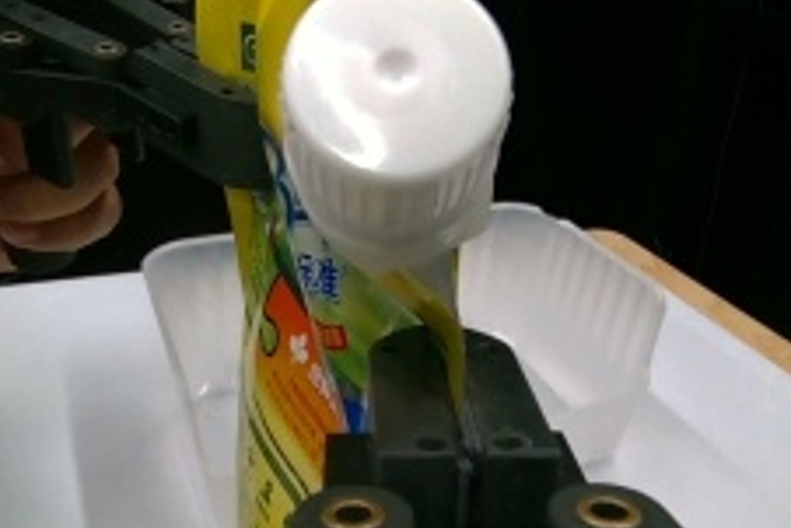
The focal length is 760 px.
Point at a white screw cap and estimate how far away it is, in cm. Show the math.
Pixel: (393, 103)
Edge pixels: (285, 118), (505, 118)
Size in the image = 505 − 285 = 220 px
Physical size ≈ 2.5 cm
Depth = focal length × physical size ÷ size in the image = 760 × 2.5 ÷ 220 = 8.6 cm
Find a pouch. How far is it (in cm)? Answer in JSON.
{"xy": [288, 326], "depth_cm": 17.5}
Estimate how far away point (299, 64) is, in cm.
8.6
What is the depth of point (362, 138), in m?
0.084
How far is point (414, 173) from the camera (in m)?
0.084
